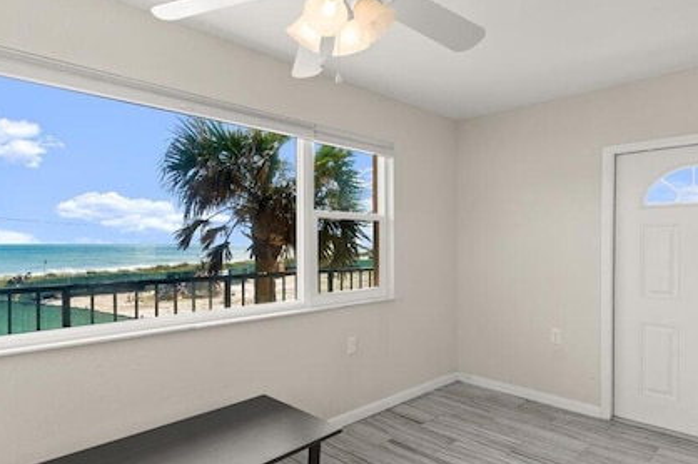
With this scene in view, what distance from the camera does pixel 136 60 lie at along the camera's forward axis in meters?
2.09

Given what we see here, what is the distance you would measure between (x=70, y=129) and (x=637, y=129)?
11.7 ft

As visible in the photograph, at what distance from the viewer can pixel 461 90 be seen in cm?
344

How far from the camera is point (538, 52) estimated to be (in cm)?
280

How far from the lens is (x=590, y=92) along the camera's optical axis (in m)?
3.57

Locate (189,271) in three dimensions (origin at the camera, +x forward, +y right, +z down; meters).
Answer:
(2.45, -0.91, 0.22)

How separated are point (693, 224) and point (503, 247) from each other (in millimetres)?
1229

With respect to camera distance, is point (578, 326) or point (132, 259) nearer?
point (132, 259)

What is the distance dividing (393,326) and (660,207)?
2.00m

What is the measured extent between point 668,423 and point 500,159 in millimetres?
2238

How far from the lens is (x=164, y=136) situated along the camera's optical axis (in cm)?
236

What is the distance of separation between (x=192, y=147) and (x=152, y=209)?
1.43 feet

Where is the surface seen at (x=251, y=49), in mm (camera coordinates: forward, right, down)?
(2587, -576, -1054)

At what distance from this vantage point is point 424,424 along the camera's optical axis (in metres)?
3.22

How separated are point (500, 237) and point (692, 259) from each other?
125cm

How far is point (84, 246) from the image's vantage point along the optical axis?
206 cm

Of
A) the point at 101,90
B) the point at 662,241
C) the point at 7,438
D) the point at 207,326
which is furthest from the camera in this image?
the point at 662,241

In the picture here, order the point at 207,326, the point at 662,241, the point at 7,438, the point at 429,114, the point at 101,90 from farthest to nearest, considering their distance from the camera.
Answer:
the point at 429,114
the point at 662,241
the point at 207,326
the point at 101,90
the point at 7,438

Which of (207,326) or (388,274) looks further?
(388,274)

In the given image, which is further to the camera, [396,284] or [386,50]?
[396,284]

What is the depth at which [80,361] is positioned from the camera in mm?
1870

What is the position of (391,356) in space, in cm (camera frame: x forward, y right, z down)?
(354, 31, 97)

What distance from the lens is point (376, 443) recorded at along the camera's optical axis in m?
2.90
